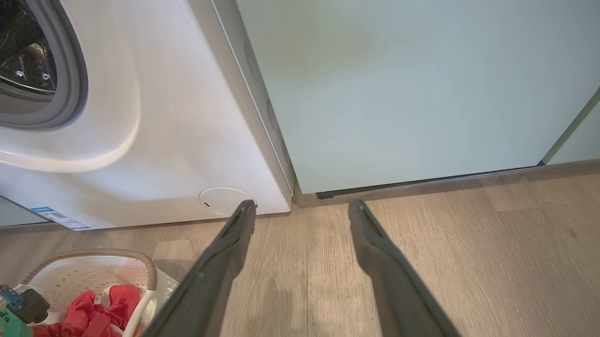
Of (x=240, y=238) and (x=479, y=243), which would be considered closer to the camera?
(x=240, y=238)

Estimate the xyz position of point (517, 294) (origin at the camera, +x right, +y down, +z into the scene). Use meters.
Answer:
(0.338, 0.196, 0.340)

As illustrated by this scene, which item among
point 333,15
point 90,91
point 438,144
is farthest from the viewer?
point 438,144

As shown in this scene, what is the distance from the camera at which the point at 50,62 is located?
0.251m

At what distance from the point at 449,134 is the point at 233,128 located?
0.295 m

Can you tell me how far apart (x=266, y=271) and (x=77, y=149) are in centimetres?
38.0

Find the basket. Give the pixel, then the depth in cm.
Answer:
(116, 255), 36.3 cm

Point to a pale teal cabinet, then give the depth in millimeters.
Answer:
(398,93), 264 millimeters

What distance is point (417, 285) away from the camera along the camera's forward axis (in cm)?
6.4

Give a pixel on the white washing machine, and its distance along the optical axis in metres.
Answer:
[164,116], 0.281 metres

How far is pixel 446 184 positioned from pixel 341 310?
33.4 centimetres

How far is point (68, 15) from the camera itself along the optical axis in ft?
0.675

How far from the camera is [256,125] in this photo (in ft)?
1.003

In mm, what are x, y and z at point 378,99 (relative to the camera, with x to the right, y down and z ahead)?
(93, -81, 271)

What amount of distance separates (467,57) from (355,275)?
35.8 cm

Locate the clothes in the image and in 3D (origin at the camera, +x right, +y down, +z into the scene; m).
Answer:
[93, 313], at (-0.346, 0.246, 0.369)

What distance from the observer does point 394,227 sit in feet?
1.460

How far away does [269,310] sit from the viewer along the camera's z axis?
1.299 ft

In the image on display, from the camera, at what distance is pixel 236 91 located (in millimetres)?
260

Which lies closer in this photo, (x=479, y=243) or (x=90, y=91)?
(x=90, y=91)

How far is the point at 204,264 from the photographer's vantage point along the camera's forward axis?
0.226 feet
